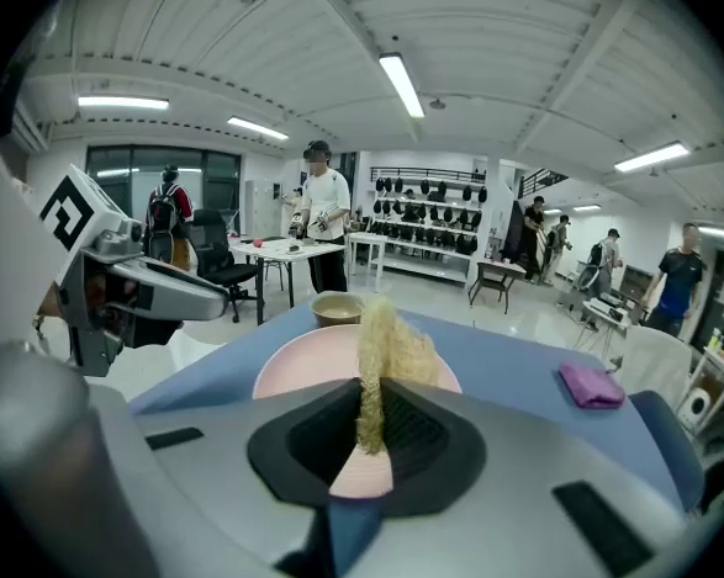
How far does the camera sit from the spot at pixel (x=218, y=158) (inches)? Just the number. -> 132.4
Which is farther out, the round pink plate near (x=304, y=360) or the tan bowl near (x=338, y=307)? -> tan bowl
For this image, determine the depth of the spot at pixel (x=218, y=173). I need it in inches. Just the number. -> 138.4
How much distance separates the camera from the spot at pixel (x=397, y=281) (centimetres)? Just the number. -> 310.2
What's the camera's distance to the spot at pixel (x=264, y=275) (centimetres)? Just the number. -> 282.5
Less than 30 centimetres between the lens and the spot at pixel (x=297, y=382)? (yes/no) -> yes
